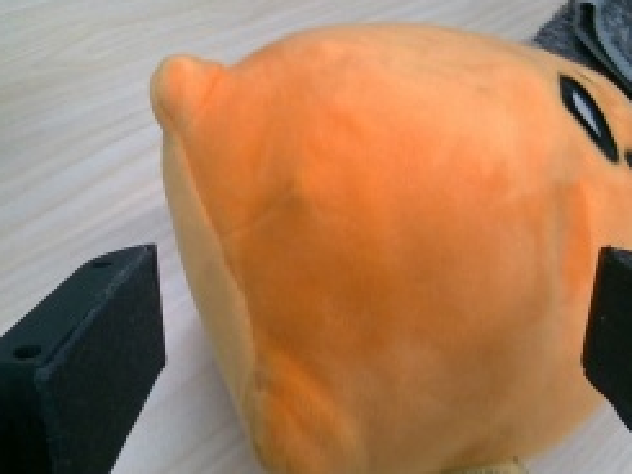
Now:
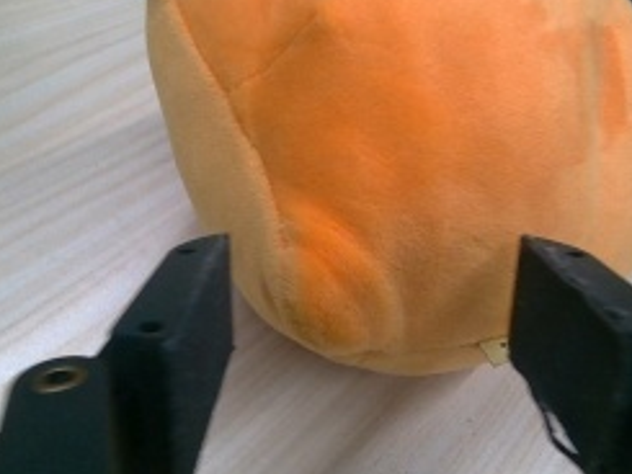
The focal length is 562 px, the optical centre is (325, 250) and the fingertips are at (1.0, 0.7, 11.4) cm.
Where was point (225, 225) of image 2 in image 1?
[217, 349]
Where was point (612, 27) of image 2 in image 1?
[581, 183]
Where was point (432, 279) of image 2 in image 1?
[390, 425]
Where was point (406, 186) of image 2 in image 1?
[366, 346]
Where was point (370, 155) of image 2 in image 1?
[334, 316]
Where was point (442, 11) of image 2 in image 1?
[406, 187]
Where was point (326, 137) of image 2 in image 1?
[298, 295]
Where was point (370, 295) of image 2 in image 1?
[331, 440]
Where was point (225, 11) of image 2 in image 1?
[222, 163]
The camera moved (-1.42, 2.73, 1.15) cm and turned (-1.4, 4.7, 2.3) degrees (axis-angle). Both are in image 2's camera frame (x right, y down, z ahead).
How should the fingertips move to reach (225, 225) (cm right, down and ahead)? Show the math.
In image 1: (217, 349)
Lens distortion: small
With the camera's turn undone = (217, 349) rotated by (1.4, -4.7, -2.3) degrees = (173, 342)
Parallax in y = 342 - 225 = 117 px
Pixels from centre = 342 - 250 = 92 px
Depth = (focal length · move down - pixels from centre · move ahead) / parallax = (562 · 2.73 - 92 · 1.15) / 117 = (1534.26 - 105.8) / 117 = 1428.46 / 117 = 12.2 cm
Right of the camera = (x - centre x) · depth / focal length = (225 - 325) · 12.2 / 562 = -2.2 cm
Down from the camera = (y - centre y) · depth / focal length = (225 - 250) · 12.2 / 562 = -0.5 cm
Offset = (right, down, depth) - fingertips = (-2.2, -0.5, 12.2) - (1.0, 0.7, 11.4) = (-3.2, -1.2, 0.8) cm
Is that point where the fingertips would close? maybe
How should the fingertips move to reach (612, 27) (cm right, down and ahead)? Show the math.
In image 1: (581, 183)
Lens distortion: small
With the camera's turn undone = (581, 183) rotated by (1.4, -4.7, -2.3) degrees = (525, 162)
Parallax in y = 162 - 27 = 135 px
Pixels from centre = 162 - 250 = -88 px
Depth = (focal length · move down - pixels from centre · move ahead) / parallax = (562 · 2.73 - (-88) · 1.15) / 135 = (1534.26 - (-101.2)) / 135 = 1635.46 / 135 = 12.1 cm
Right of the camera = (x - centre x) · depth / focal length = (612 - 325) · 12.1 / 562 = 6.2 cm
Down from the camera = (y - centre y) · depth / focal length = (27 - 250) · 12.1 / 562 = -4.8 cm
Offset = (right, down, depth) - fingertips = (6.2, -4.8, 12.1) - (1.0, 0.7, 11.4) = (5.2, -5.5, 0.7) cm
Is that point where the fingertips would close? no
